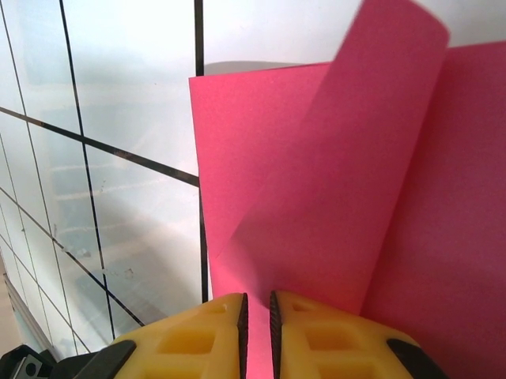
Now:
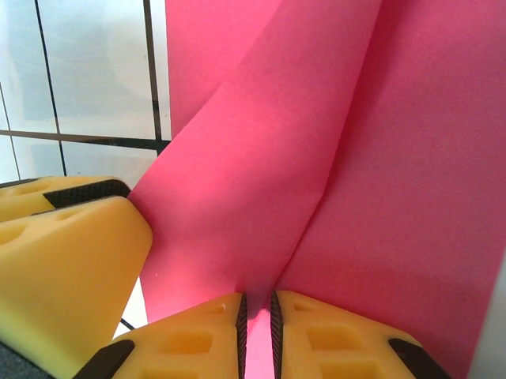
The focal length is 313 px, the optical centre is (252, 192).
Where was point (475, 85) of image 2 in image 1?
out of view
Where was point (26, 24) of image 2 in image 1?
[46, 11]
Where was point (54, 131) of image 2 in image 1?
[78, 132]
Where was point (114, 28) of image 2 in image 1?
[154, 45]
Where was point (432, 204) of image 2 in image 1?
out of view
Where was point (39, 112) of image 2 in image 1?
[60, 108]
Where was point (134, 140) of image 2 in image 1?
[171, 170]
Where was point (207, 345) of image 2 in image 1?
on the gripper
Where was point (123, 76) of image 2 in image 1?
[163, 101]
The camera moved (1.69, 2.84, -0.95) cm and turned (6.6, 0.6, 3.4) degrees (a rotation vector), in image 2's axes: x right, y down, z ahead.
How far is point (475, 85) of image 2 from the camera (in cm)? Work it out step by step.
Same point in image 1: out of view, so can't triangulate
Depth by eye ≈ 5.4 cm
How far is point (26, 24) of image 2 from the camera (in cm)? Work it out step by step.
Same point in image 1: (46, 11)
Lens distortion: small
With the camera's turn undone = (46, 11) rotated by (-6.6, -0.6, -3.4) degrees = (44, 67)
Shift in y = 67 − 24 = 43 px
Pixels from centre = 67 − 192 = -125 px
Depth = (focal length × move down − pixels from centre × move ahead) / shift = (313 × 2.84 − (-125) × (-0.95)) / 43 = (888.92 − 118.75) / 43 = 770.17 / 43 = 17.9 cm
